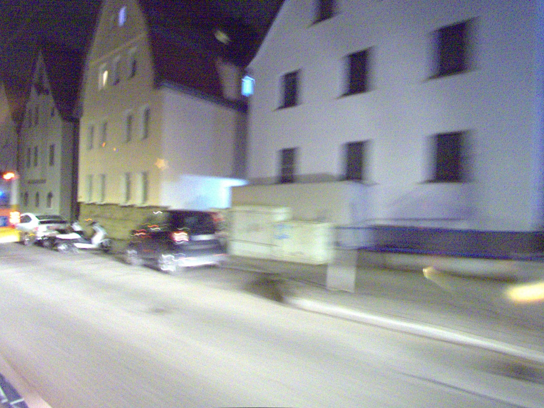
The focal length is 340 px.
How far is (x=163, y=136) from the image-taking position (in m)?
14.8

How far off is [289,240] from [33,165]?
961 inches

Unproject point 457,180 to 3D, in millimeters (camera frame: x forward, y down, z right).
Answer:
(9839, -644, 5246)

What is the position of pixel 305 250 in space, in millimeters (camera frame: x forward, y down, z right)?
(9343, 1244, 913)

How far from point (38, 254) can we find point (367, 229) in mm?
11595

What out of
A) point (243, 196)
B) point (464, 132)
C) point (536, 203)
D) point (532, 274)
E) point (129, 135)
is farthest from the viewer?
point (129, 135)

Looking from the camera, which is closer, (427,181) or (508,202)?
(508,202)

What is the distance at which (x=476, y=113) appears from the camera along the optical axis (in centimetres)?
957

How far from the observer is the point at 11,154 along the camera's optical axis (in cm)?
3093

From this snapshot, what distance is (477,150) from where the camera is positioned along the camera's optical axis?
9.54 meters

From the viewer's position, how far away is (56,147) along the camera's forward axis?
2292 cm

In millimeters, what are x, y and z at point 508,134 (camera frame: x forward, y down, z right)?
(9124, -1775, 6169)

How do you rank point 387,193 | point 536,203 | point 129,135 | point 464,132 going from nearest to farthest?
point 536,203
point 464,132
point 387,193
point 129,135

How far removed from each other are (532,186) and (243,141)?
13175 mm

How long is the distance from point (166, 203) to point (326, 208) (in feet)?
26.3

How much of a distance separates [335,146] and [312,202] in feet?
8.97

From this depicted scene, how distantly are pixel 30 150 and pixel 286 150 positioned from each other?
2282cm

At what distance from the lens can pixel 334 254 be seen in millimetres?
9419

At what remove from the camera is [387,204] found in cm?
1108

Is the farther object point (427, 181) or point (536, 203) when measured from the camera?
point (427, 181)

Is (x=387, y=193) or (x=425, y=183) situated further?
(x=387, y=193)

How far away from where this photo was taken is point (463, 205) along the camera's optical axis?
31.9ft

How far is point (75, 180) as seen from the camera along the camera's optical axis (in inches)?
916
